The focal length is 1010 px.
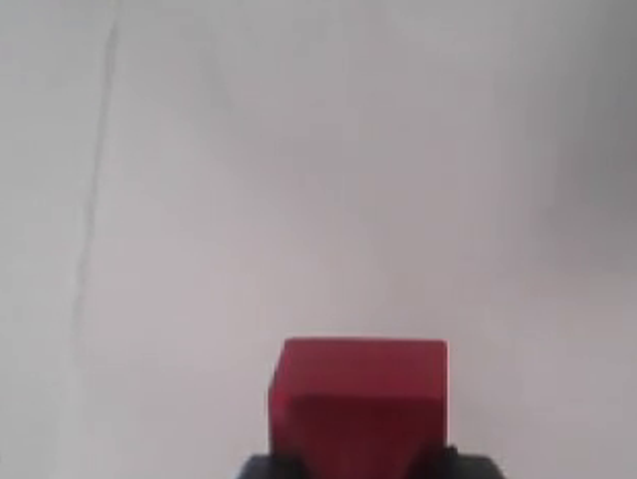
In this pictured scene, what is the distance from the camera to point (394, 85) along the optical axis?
0.158 m

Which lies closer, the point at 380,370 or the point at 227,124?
the point at 380,370

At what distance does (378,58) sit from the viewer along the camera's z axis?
0.157 meters

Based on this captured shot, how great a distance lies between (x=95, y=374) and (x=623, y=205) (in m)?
0.092

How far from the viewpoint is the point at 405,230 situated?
162 millimetres

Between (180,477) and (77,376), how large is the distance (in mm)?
25

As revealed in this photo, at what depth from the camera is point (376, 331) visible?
166 millimetres

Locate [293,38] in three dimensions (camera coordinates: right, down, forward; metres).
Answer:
(-0.004, -0.031, 0.159)

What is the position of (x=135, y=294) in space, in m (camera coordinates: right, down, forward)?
(-0.031, 0.009, 0.171)

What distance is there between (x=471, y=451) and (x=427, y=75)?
2.45 inches

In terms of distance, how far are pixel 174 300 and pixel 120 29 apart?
0.145ft

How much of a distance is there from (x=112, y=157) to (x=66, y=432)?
0.049 meters

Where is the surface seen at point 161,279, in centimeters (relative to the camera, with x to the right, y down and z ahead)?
(-2.6, 0.7, 16.9)

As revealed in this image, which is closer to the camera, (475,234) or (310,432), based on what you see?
(310,432)

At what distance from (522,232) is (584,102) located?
2.2 cm

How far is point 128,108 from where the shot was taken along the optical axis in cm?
16.4

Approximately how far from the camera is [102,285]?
171mm

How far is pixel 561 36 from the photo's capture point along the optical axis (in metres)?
0.153

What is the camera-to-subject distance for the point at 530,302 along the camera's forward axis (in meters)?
0.162

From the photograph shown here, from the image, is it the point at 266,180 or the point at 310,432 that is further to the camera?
the point at 266,180

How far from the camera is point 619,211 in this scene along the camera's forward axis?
157mm
